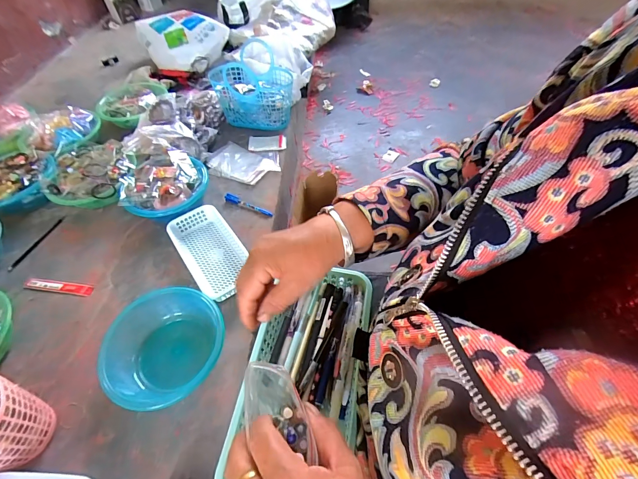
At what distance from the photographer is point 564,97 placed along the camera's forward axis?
0.202 m

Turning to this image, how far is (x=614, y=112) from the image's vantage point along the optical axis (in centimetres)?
12.8

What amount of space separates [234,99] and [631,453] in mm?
1151

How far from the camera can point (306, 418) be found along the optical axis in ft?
0.790

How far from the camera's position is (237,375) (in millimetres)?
632

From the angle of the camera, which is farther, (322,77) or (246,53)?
(322,77)

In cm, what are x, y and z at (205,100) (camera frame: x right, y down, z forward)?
(-40.1, -49.0, 112.0)

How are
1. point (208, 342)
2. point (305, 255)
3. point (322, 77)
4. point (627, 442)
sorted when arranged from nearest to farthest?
point (627, 442) < point (305, 255) < point (208, 342) < point (322, 77)

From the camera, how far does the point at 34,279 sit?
0.782 m

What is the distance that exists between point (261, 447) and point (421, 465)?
0.103m

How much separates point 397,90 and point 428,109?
0.240 metres

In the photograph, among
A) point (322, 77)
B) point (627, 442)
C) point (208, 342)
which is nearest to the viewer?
point (627, 442)

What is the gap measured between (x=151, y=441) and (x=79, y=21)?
7.573 ft

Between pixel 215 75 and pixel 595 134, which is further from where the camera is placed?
pixel 215 75

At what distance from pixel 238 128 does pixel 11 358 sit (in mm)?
871

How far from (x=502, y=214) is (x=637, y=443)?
0.094 metres

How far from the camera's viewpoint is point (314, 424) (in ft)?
0.785

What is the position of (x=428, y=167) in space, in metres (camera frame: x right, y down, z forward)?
(0.117, -0.077, 0.340)

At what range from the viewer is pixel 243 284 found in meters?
0.287

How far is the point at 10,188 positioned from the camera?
2.823ft

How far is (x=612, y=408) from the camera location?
10.8 cm

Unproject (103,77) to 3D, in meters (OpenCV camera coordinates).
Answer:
(-0.998, -0.747, 1.470)

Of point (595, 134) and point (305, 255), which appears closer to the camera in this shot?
point (595, 134)
